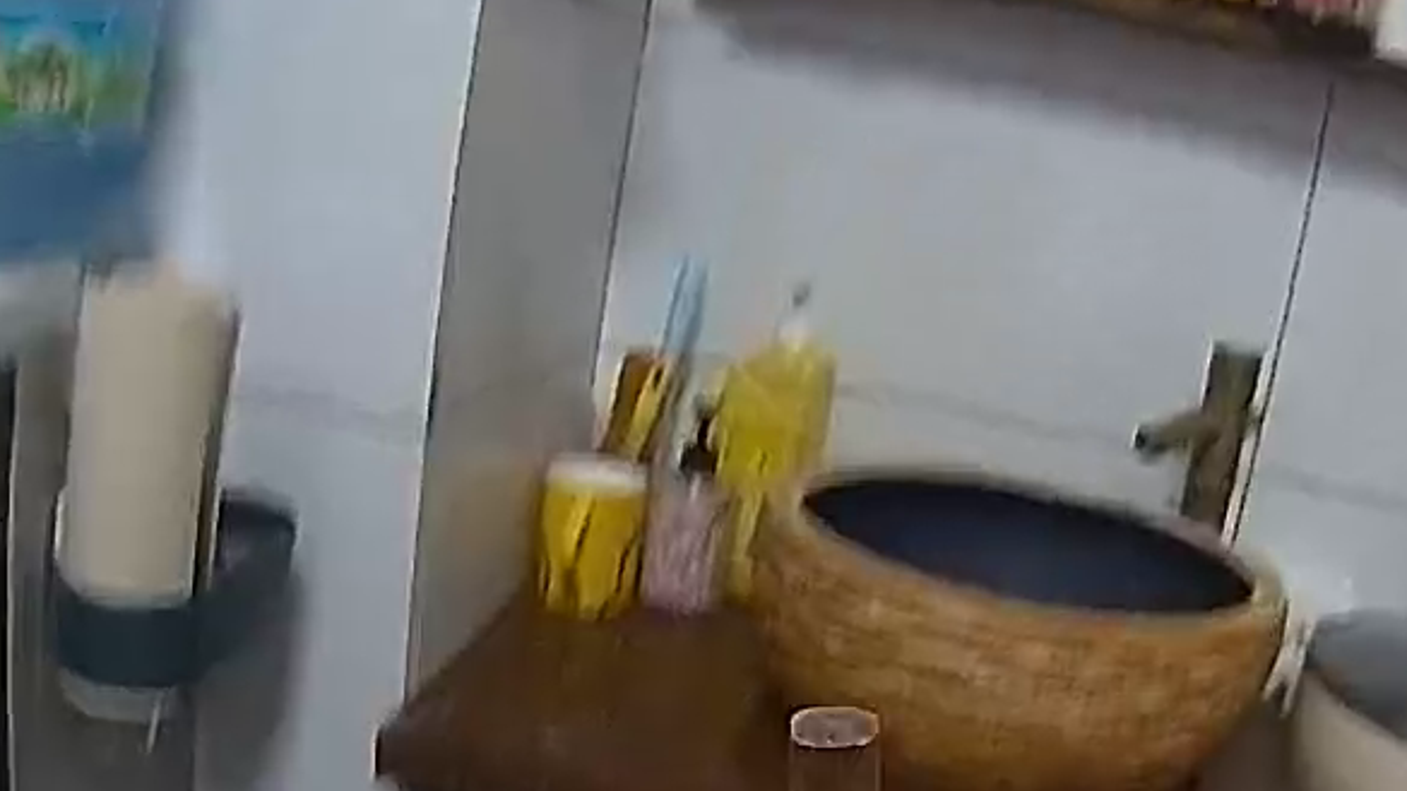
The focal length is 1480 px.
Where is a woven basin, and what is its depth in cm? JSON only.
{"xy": [1035, 638], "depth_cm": 88.3}
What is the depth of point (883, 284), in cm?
125.6
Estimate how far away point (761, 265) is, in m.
1.262
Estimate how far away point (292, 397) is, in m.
0.924
